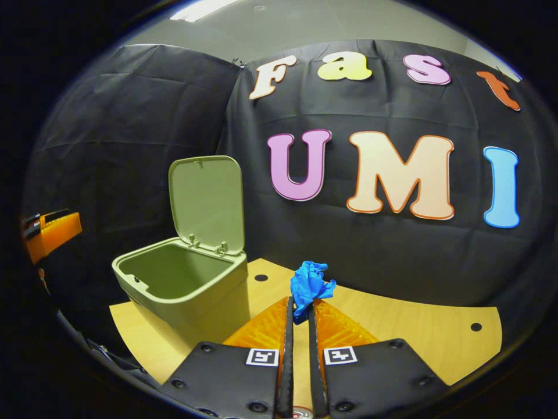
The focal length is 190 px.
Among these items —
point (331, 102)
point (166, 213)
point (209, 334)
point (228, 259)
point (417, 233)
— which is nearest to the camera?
point (209, 334)

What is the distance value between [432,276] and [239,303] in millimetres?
559

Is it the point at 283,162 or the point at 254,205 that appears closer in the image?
the point at 283,162

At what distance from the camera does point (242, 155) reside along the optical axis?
83.0 cm

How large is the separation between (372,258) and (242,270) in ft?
1.45

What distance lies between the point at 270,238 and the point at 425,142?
0.70 m

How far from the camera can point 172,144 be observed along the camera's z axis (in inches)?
29.55

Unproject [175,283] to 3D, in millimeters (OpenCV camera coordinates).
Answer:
(-225, 168, 332)

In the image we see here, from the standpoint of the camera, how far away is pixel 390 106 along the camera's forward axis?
0.46m

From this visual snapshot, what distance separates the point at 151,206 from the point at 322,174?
0.74 metres

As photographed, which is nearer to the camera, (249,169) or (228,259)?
(228,259)

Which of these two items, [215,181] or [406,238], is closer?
[215,181]

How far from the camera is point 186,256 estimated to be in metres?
0.35

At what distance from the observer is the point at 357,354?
0.05 m

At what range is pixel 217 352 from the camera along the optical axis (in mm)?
57

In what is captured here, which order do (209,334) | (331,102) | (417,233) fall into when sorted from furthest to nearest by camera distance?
(331,102), (417,233), (209,334)

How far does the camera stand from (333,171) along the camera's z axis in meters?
0.60

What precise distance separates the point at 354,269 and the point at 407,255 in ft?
0.62

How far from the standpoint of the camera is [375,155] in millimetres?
510

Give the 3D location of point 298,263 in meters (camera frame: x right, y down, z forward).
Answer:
(0.075, 0.236, 0.716)

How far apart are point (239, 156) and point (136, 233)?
618 mm

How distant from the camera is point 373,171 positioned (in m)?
0.52

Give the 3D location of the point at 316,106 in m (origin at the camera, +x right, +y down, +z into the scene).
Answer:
(0.129, -0.447, 0.618)
